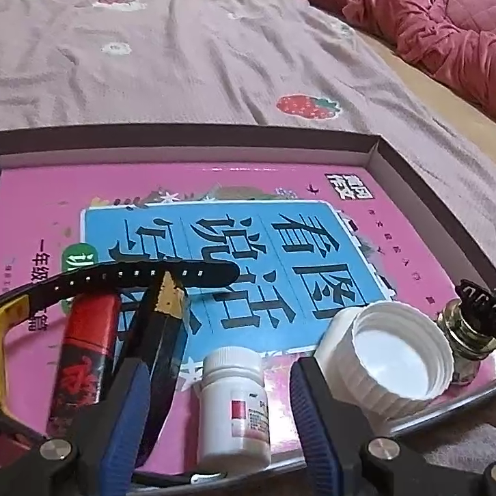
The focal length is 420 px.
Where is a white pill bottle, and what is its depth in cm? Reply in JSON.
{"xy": [233, 444], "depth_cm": 13.3}
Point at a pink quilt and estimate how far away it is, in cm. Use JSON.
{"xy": [484, 21], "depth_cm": 66.6}
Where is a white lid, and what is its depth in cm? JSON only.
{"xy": [396, 361], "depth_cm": 16.8}
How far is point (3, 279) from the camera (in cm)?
19.5
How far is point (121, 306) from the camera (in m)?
0.190
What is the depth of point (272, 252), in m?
0.242
